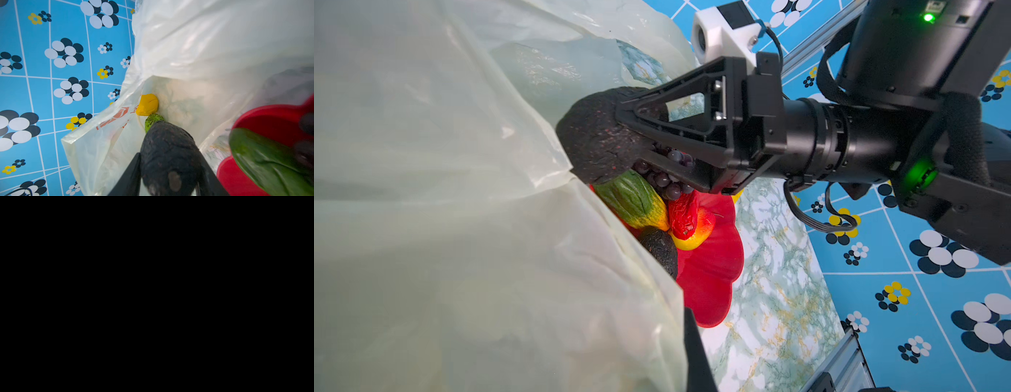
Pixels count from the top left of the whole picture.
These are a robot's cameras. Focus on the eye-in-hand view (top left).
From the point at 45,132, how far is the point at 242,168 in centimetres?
66.0

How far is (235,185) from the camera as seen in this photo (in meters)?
0.16

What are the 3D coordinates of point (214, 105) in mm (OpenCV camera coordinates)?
(93, 19, 211)

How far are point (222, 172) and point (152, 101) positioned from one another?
251 mm

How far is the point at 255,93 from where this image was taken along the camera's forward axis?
15.9 cm

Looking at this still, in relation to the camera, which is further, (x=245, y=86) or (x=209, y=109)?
(x=209, y=109)

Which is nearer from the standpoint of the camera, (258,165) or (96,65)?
(258,165)

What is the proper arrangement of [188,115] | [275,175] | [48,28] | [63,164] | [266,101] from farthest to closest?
[63,164] > [48,28] > [188,115] > [266,101] > [275,175]

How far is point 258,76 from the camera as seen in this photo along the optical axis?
0.507 ft

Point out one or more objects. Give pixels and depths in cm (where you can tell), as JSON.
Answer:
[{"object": "yellow fruit", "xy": [147, 104], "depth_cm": 34.7}, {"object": "green striped fruit", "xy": [153, 119]}]

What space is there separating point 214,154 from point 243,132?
12.3 centimetres

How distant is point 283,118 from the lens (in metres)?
0.11

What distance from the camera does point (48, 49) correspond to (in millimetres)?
406

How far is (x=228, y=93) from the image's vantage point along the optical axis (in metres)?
0.19

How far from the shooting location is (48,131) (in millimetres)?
449

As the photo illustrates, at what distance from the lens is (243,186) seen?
15.5 centimetres

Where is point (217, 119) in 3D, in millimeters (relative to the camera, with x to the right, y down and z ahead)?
(97, 44, 209)

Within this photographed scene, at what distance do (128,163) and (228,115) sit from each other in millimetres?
314
